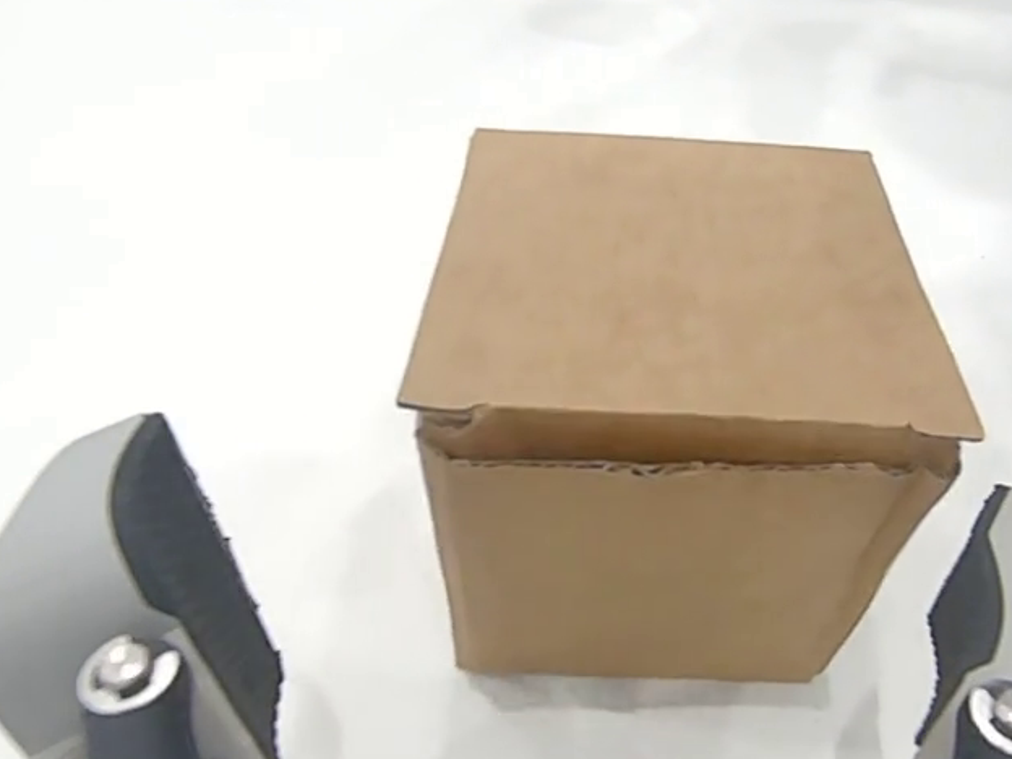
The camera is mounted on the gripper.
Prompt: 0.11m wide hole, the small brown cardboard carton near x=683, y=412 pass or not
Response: yes

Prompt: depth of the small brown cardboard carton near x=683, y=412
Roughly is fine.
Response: That's 10cm.

